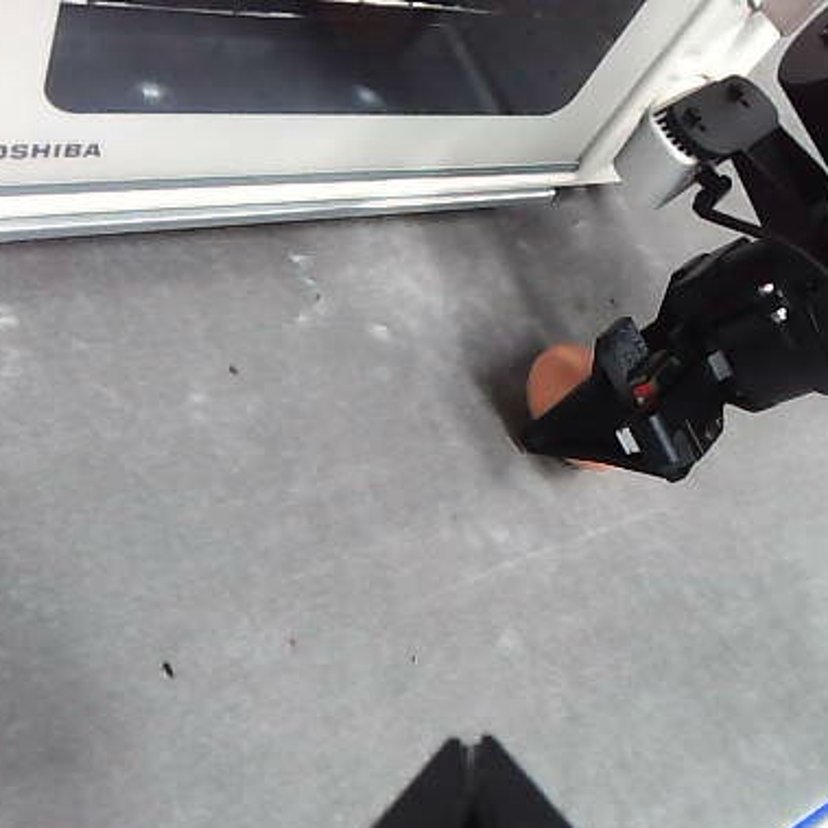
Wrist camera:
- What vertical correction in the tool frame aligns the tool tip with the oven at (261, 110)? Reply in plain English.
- Looking through the wrist camera, the vertical separation between the gripper's forward line and the oven at (261, 110) is 8.5 centimetres up.
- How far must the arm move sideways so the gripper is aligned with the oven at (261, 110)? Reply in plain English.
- Laterally, the oven at (261, 110) lies away from the gripper tips by 7.4 centimetres to the left.
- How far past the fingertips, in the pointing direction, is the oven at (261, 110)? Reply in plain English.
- In the gripper's forward direction, the gap from the tips to the oven at (261, 110) measures 26.8 centimetres.
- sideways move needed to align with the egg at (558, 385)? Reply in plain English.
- The left/right gap between the gripper fingers and the egg at (558, 385) measures 3.6 centimetres to the right.
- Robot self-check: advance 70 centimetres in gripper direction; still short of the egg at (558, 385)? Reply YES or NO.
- NO
